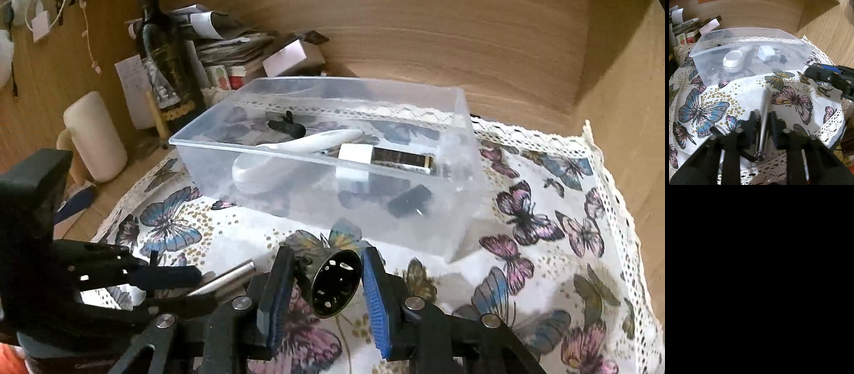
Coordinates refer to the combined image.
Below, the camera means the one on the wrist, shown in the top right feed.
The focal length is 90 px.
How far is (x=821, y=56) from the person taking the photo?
0.329m

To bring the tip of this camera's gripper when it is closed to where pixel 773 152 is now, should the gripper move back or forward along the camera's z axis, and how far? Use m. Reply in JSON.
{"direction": "back", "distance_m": 0.036}

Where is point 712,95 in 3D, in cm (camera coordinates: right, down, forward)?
(-8.5, 0.5, 13.5)

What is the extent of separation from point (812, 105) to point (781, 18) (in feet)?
1.437

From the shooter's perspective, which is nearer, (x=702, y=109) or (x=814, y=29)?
(x=702, y=109)

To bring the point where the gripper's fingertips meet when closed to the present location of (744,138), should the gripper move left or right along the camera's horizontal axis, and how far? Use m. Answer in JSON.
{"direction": "left", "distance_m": 0.018}

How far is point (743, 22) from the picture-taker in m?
0.284

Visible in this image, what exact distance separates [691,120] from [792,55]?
9.06 inches

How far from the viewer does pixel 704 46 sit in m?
0.206

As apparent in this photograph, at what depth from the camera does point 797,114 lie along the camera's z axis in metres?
0.137

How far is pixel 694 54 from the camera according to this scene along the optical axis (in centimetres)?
8.7

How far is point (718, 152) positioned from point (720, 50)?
124 millimetres

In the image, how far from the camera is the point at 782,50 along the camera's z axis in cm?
15.3

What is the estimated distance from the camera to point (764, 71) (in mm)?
182

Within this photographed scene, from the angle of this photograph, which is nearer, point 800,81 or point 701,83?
point 701,83

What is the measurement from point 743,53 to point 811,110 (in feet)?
0.522

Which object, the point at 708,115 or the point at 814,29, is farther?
the point at 814,29

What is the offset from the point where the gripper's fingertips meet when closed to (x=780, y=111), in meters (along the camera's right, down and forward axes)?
(0.028, -0.003, 0.007)

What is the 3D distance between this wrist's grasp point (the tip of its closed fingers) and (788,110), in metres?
0.044

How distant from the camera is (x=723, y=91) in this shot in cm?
14.4

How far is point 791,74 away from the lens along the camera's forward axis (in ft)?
0.665

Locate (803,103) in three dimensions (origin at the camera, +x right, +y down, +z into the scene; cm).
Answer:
(8.0, 2.2, 15.4)

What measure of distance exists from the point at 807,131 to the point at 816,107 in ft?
0.194

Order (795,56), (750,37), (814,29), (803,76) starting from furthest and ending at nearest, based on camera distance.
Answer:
(814,29) → (750,37) → (803,76) → (795,56)

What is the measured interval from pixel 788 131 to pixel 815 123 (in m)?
0.091

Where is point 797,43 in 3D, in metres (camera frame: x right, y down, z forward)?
(0.102, -0.139, 0.207)

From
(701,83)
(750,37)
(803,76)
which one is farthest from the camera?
(750,37)
